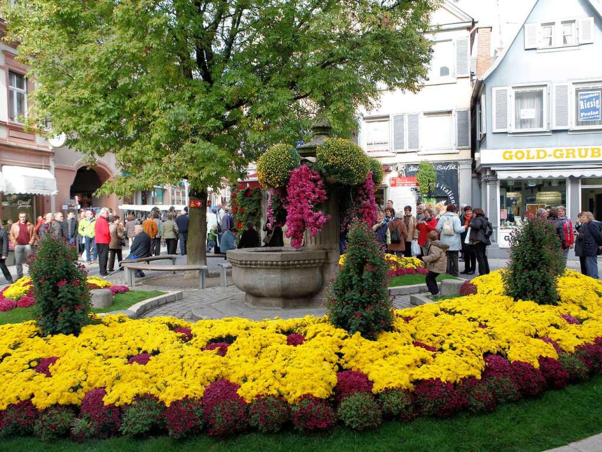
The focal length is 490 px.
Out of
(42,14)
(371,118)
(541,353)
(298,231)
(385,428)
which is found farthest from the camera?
(371,118)

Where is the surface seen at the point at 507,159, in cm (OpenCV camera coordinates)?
(824, -265, 1961)

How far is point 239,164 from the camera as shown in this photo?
12.4m

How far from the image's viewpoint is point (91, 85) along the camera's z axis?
34.7 feet

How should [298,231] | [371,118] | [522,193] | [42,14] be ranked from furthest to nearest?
[371,118]
[522,193]
[42,14]
[298,231]

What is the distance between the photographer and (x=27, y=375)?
4586 millimetres

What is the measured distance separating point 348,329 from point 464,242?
354 inches

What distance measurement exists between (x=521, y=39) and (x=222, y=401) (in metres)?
20.1

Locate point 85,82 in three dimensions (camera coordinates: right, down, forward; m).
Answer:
(-4.66, -3.10, 10.65)

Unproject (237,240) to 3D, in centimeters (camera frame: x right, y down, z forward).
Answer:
(-234, 54, 1811)

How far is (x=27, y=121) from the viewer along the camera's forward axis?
11.6 m

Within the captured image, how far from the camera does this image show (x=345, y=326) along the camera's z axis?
5.17 m

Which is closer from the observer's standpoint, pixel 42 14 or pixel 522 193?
pixel 42 14

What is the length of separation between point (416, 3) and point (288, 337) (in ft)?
33.1

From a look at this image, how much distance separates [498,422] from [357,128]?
9.51 meters

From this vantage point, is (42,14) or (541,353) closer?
(541,353)

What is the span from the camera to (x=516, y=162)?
64.1 ft

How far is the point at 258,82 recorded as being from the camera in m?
10.9

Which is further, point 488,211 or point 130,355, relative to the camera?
point 488,211

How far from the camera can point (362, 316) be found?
195 inches

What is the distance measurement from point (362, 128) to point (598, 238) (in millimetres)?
14532

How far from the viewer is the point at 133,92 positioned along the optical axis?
1091cm

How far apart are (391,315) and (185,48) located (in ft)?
27.4
